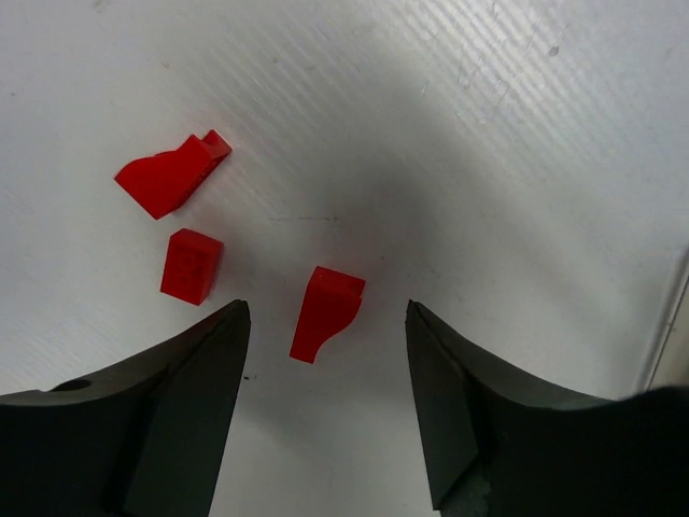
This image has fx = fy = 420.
- the small red lego @ x=195, y=253 lateral side: left
- tool tip to the small red lego @ x=195, y=253 along axis: 0.6 inches
